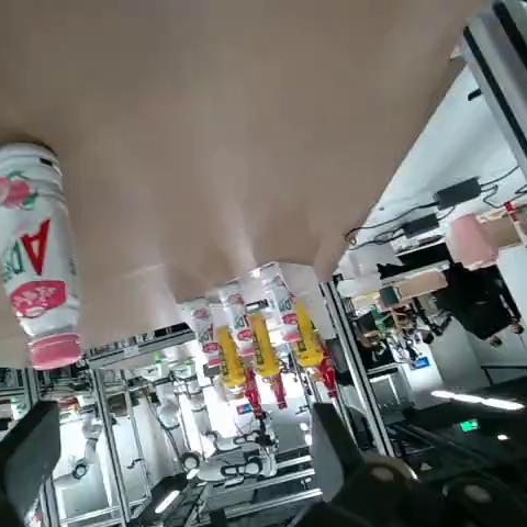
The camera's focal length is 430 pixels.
The side offset from the fingertips to the bottle at 34,258 works out to 0.142 metres to the left.
Counting only the direction the gripper points, the bottle at 34,258 is ahead of the jaw tips by 0.202 metres.
